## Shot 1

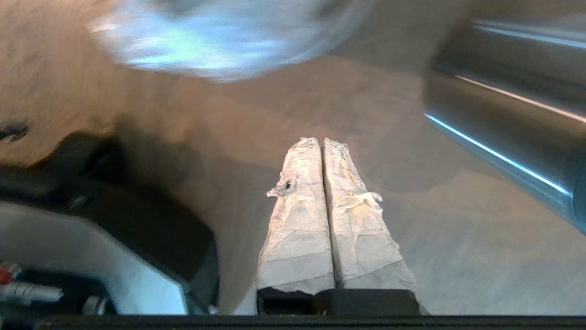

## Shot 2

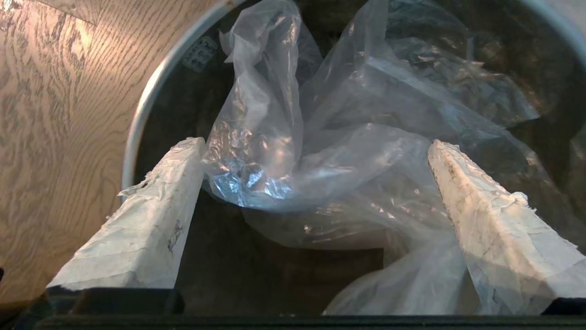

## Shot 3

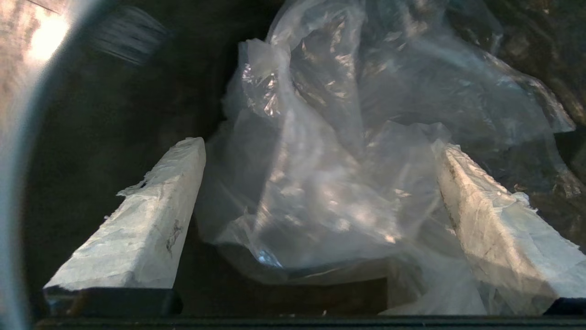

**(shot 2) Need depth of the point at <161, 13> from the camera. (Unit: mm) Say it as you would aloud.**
four hundred four millimetres

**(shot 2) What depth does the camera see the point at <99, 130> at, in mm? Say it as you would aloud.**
four hundred thirty-three millimetres

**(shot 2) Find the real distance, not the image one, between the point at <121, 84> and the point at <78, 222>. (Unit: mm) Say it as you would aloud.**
two hundred thirty millimetres

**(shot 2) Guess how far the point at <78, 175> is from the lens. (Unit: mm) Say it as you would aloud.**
four hundred forty-six millimetres

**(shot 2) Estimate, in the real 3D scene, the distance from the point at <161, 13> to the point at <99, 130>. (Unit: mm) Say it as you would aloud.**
one hundred ninety-four millimetres

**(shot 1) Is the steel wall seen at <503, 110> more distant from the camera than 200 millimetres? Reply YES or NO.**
YES

